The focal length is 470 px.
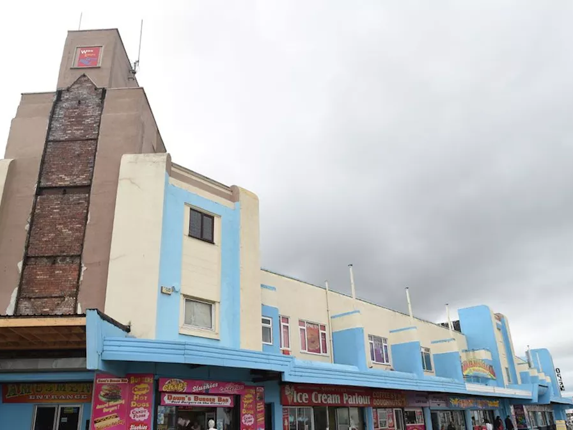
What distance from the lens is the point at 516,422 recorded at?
3688 centimetres

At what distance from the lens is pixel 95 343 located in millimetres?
11026

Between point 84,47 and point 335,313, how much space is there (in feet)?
55.4

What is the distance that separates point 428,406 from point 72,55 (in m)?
24.2

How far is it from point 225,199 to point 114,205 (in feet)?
13.5

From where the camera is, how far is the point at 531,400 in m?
36.6

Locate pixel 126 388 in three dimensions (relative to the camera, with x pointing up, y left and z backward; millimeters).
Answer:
(-4634, 4282, -12300)

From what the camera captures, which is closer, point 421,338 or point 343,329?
point 343,329

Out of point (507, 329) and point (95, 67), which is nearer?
point (95, 67)

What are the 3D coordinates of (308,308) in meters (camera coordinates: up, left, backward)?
(-4.47, -1.02, -22.54)

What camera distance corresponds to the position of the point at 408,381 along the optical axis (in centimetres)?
2099

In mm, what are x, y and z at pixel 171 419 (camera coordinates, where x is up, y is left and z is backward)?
(-5969, 3383, -13551)

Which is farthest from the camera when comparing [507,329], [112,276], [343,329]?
[507,329]

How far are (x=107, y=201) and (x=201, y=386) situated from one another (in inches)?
260

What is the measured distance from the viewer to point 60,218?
15.0 meters

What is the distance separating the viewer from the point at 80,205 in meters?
15.2

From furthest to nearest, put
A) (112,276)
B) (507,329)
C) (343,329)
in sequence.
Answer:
(507,329) → (343,329) → (112,276)

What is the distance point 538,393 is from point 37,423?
126ft

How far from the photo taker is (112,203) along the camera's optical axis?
49.5 feet

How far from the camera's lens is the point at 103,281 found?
13.9 meters

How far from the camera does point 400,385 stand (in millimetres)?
20435

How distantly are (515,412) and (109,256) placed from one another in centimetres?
3544

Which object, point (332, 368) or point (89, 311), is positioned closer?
point (89, 311)
